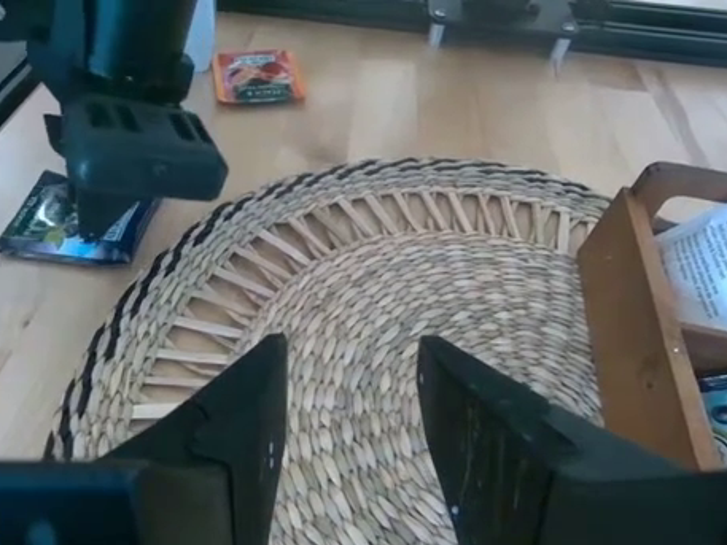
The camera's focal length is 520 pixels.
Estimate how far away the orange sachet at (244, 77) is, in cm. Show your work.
Actual size: about 6.3 cm
Endpoints: (214, 79), (298, 75)
Apparent size = sqrt((298 - 214)^2 + (79 - 75)^2) = 84 px
Depth = focal length * actual size / apparent size = 520 * 6.3 / 84 = 39.0 cm
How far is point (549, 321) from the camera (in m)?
0.253
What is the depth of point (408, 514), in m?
0.190
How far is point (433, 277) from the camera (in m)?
0.266
